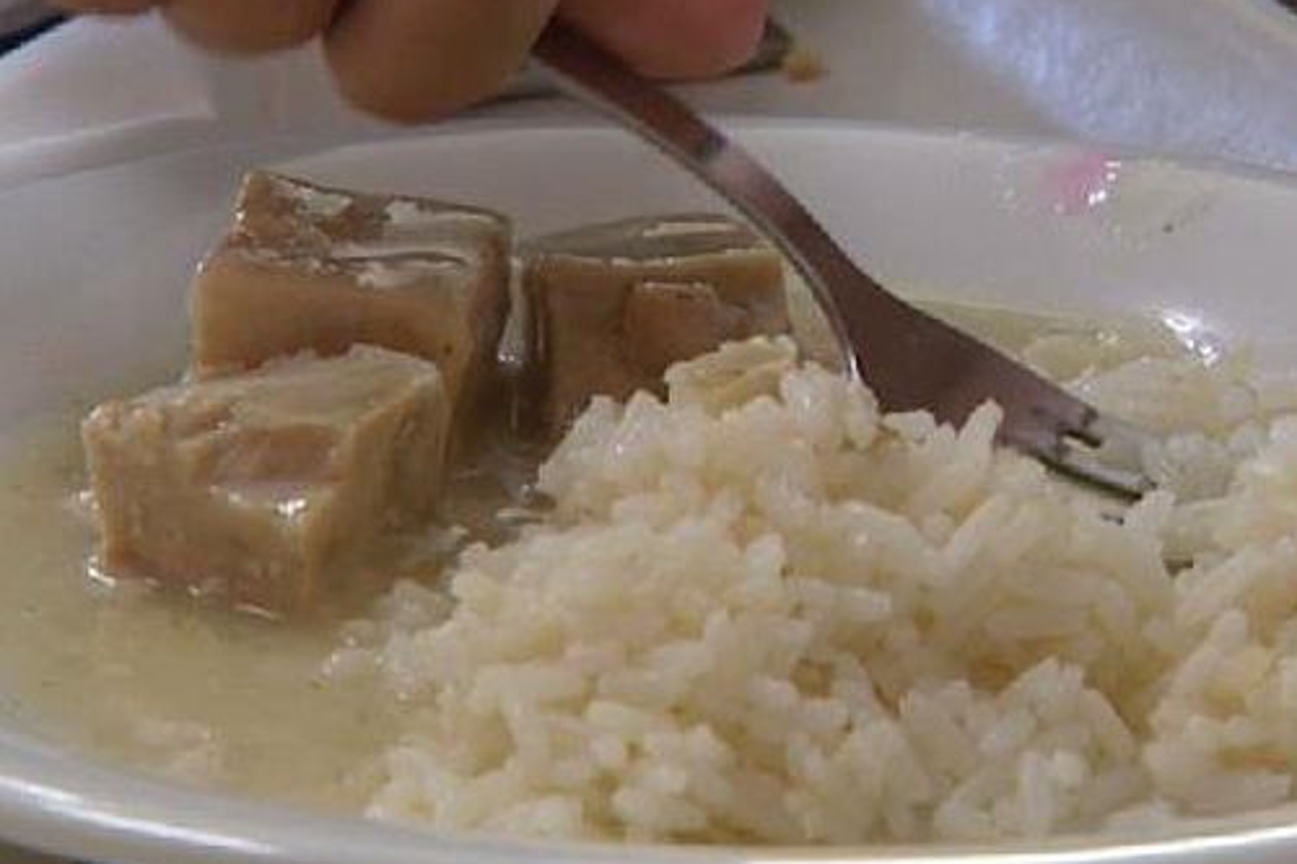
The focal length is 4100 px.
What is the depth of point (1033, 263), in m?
0.59
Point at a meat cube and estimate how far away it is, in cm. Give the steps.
Pixel: (265, 473)
Edges: (99, 517), (447, 424)
Apparent size = √((447 − 99)² + (517 − 424)²) = 360 px
Physical size ≈ 4.2 cm
Distance from the camera = focal length × physical size / apparent size = 4100 × 4.2 / 360 = 47.8 cm
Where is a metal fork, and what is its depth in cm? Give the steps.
Pixel: (852, 297)
Edges: (540, 37), (1137, 494)
Apparent size = √((1137 − 540)² + (494 − 37)²) = 752 px
Physical size ≈ 9.5 cm
Distance from the camera = focal length × physical size / apparent size = 4100 × 9.5 / 752 = 51.8 cm
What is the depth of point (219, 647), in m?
0.47
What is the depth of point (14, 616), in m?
0.47
